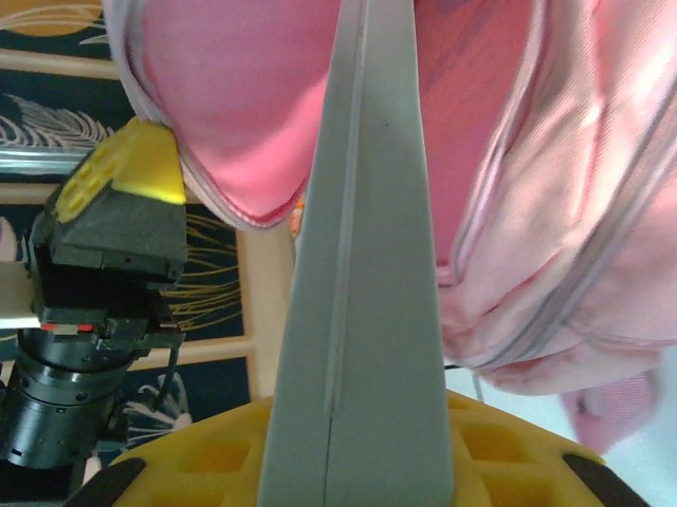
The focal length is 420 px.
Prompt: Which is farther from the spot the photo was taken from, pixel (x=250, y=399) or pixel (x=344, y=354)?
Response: pixel (x=250, y=399)

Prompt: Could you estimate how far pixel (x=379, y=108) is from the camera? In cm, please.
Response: 9.7 centimetres

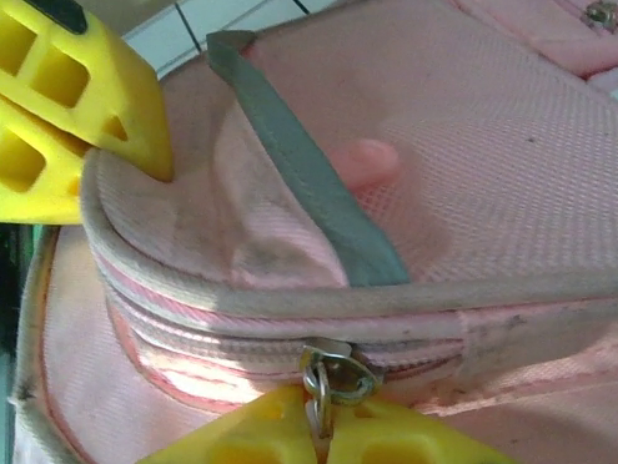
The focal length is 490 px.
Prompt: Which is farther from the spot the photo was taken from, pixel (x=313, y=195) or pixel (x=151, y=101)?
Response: pixel (x=151, y=101)

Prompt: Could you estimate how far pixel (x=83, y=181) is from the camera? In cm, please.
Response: 10.2 centimetres

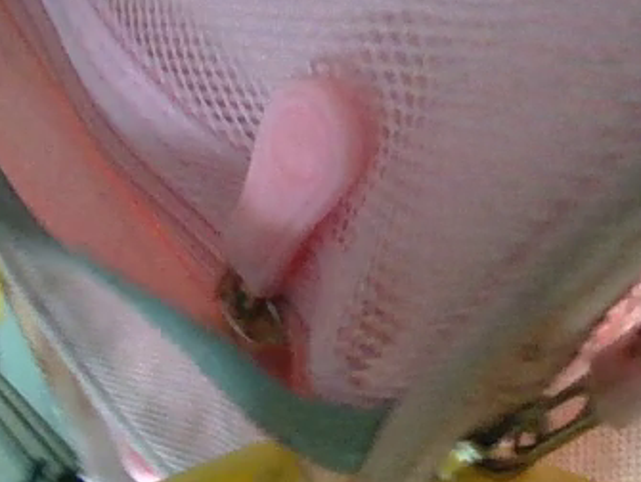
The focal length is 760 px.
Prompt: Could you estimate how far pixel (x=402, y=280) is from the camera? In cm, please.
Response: 7.9 centimetres

